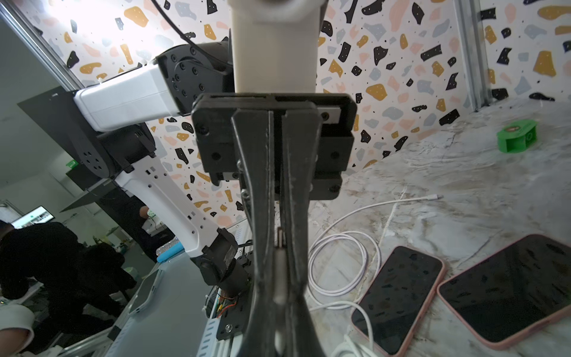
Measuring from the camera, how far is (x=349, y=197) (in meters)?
0.537

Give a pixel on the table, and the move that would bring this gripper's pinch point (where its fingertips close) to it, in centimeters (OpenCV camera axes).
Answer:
[458, 217], offset (30.0, 1.4, 24.4)

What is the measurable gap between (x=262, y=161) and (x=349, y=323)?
12.56 inches

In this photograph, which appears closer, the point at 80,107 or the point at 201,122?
the point at 201,122

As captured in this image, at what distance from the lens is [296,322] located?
0.067 m

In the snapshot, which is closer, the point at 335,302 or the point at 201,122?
the point at 201,122

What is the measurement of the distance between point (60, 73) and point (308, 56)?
830 mm

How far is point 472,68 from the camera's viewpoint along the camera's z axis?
0.547m

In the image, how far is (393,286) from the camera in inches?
11.75

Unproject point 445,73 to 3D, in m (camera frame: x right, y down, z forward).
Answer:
(0.469, -0.276, 0.569)

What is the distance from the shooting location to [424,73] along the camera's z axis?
573 millimetres

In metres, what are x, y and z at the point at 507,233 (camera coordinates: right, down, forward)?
(0.322, 0.076, 0.284)

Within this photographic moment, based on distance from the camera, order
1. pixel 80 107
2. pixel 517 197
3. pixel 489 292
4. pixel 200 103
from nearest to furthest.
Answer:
1. pixel 200 103
2. pixel 489 292
3. pixel 80 107
4. pixel 517 197

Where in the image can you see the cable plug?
[279, 275]

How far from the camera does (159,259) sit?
0.843m

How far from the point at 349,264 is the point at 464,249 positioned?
6.88 inches

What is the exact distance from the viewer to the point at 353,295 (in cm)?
33.0

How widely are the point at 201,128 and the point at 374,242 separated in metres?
0.377

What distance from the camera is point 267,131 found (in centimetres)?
9.8

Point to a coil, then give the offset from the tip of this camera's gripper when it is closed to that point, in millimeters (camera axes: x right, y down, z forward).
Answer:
(341,237), offset (130, 72, 340)
